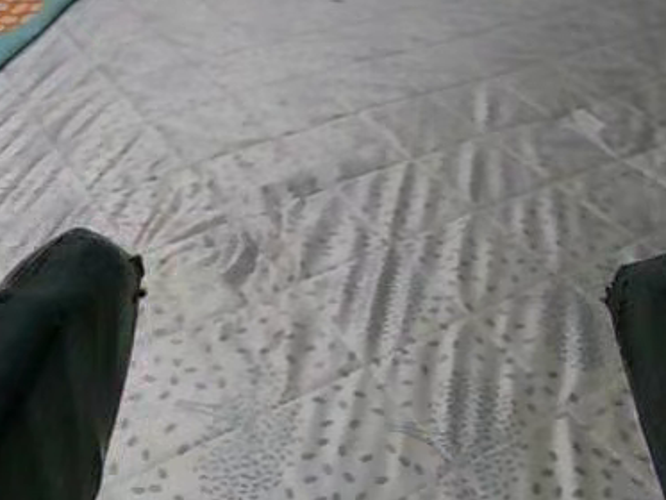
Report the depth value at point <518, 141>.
739 mm
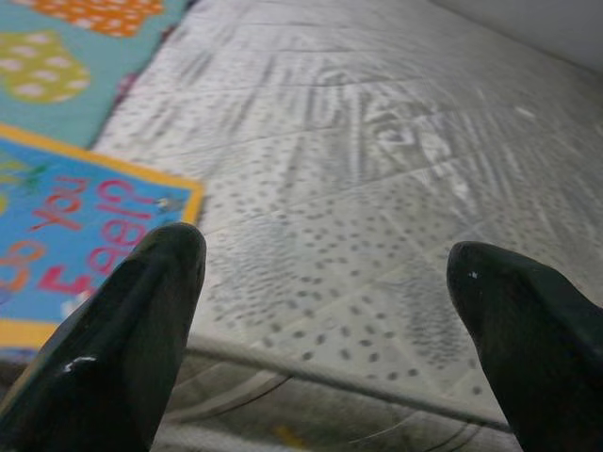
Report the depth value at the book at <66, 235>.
243 mm
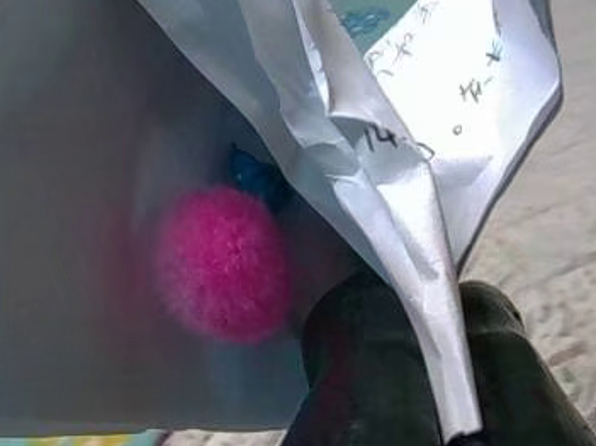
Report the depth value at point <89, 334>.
96 mm
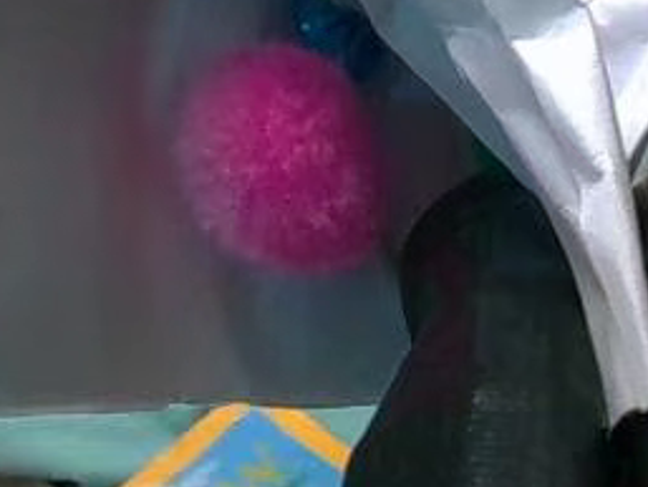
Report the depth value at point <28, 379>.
97 mm
